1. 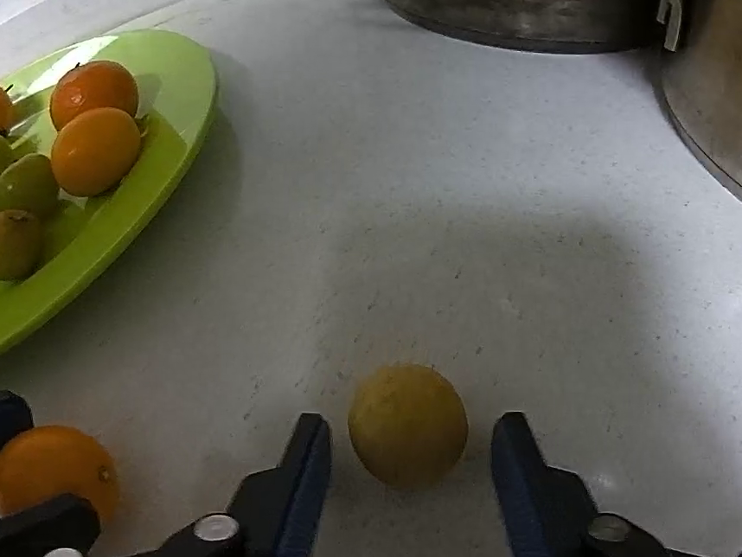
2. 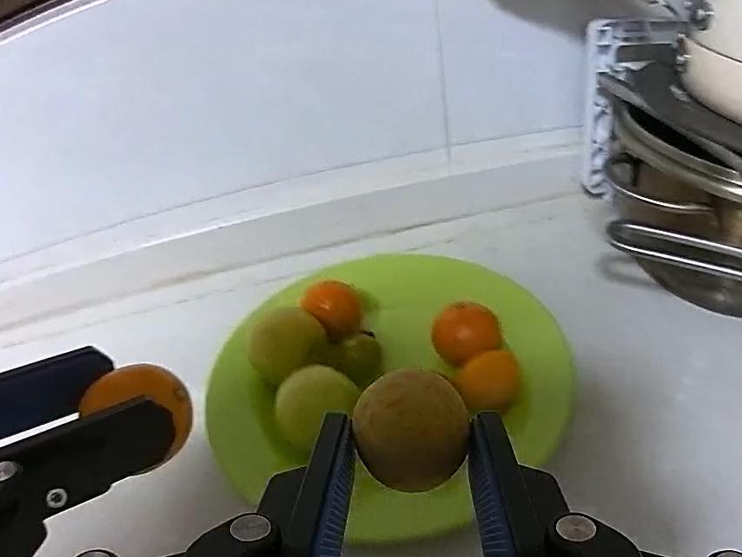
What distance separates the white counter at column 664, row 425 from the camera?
~11.1 in

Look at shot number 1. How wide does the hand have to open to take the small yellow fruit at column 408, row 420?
~1.1 in

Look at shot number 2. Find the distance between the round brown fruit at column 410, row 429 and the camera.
~4.3 in

